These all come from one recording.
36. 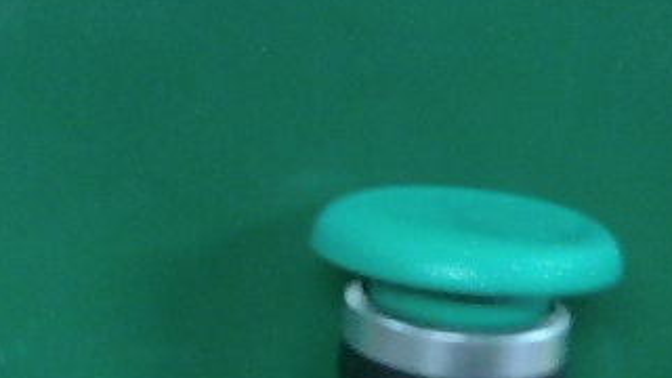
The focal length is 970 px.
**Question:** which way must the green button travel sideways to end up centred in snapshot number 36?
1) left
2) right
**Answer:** 1

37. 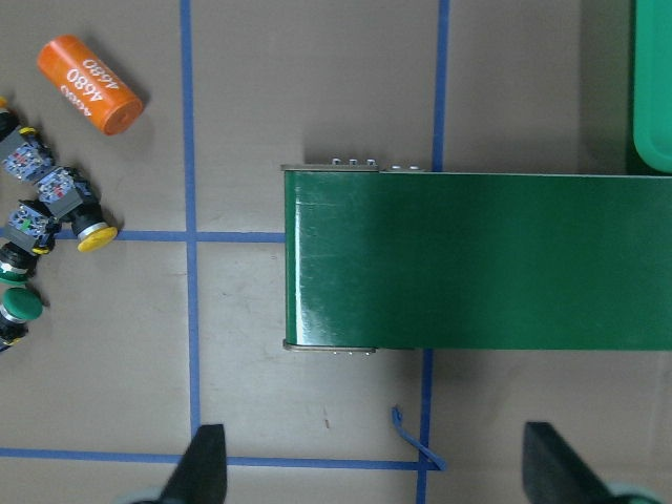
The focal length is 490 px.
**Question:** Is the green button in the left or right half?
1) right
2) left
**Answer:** 2

